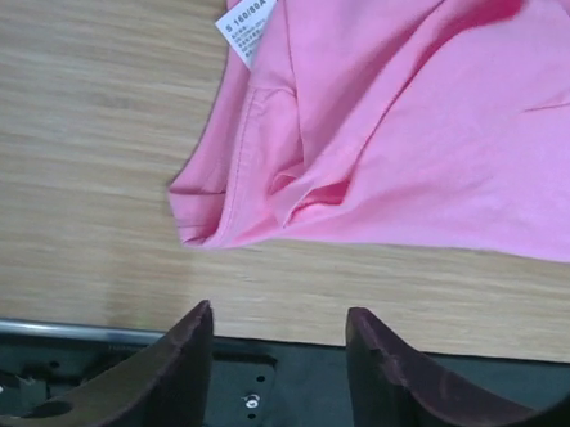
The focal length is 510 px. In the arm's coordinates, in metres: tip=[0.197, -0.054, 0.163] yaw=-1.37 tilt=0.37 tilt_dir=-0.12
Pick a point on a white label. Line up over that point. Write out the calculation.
White label: at (243, 22)
Where the gripper would land: (253, 153)
Error right in the picture ≈ -0.003 m
Error up in the picture ≈ 0.063 m
Picture right, in the arm's axes = (cos(yaw), sin(yaw)) = (cos(-1.37), sin(-1.37)) = (0.199, -0.980)
Picture up, in the arm's axes = (-sin(yaw), cos(yaw)) = (0.980, 0.199)
Move = error right × picture right + error up × picture up = -0.003 × (0.199, -0.980) + 0.063 × (0.980, 0.199) = (0.061, 0.015) m
Target = tip + move = (0.197, -0.054) + (0.061, 0.015) = (0.258, -0.039) m
Distance to move = √(0.061² + 0.015²) = 0.063 m
Already lined up (within 0.02 m)? 0.063 ≥ 0.02, so no
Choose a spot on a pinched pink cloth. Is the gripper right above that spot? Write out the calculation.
Pinched pink cloth: at (475, 93)
Where the gripper would land: (253, 153)
Error right in the picture ≈ 0.125 m
Error up in the picture ≈ 0.026 m
Picture right, in the arm's axes = (cos(yaw), sin(yaw)) = (cos(-1.37), sin(-1.37)) = (0.199, -0.980)
Picture up, in the arm's axes = (-sin(yaw), cos(yaw)) = (0.980, 0.199)
Move = error right × picture right + error up × picture up = 0.125 × (0.199, -0.980) + 0.026 × (0.980, 0.199) = (0.050, -0.117) m
Target = tip + move = (0.197, -0.054) + (0.050, -0.117) = (0.247, -0.171) m
Distance to move = √(0.050² + (-0.117)²) = 0.127 m
Lined up (within 0.02 m)? 0.127 ≥ 0.02, so no
